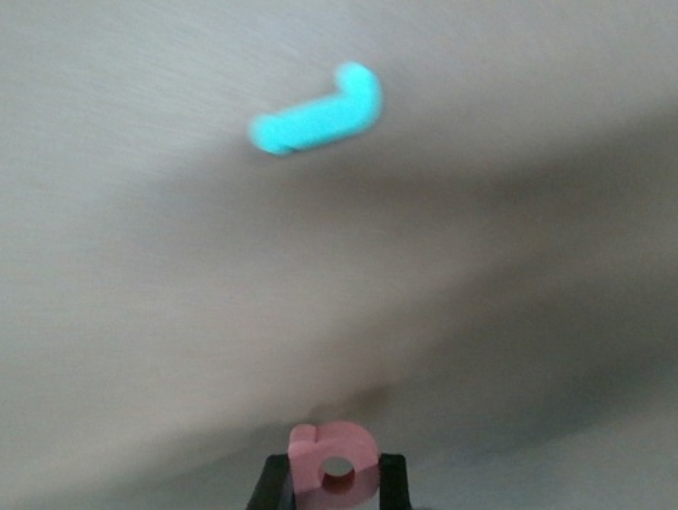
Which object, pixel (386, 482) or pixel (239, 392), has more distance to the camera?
Probably pixel (239, 392).

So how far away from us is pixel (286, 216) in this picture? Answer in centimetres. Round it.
Its depth is about 15 centimeters.

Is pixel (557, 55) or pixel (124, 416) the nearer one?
Pixel (557, 55) is the nearer one.

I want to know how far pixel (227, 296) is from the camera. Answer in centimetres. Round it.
About 16 centimeters.

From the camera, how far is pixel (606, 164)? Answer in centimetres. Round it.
About 15 centimeters.

